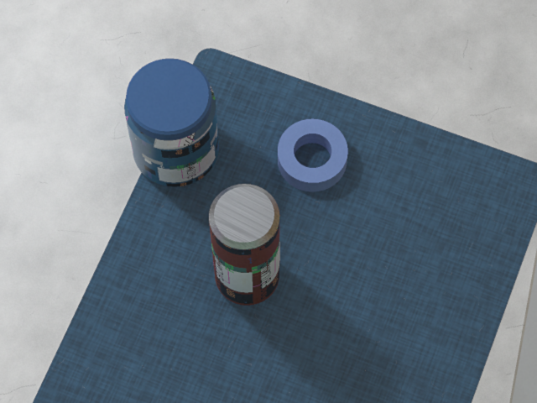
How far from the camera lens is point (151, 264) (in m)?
1.312

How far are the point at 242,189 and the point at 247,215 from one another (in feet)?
0.071

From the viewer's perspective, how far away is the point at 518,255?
4.309 ft

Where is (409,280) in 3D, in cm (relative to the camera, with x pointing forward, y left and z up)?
(130.5, -11.6, -6.5)

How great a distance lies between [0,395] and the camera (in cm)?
126.9

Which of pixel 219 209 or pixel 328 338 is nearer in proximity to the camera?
pixel 219 209

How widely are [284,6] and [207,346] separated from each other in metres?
0.321

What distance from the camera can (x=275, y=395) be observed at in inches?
49.92

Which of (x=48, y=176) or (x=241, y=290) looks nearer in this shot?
(x=241, y=290)

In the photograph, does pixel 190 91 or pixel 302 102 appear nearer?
pixel 190 91

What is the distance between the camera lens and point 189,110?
1.252 metres

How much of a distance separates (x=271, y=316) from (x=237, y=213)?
0.462 ft

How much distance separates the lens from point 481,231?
1.322 m

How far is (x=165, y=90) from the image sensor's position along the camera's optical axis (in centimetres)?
125.9

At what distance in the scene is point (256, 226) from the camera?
1180mm

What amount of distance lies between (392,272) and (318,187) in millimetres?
95

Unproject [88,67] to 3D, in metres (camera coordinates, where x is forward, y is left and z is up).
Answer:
(1.384, 0.157, 0.117)
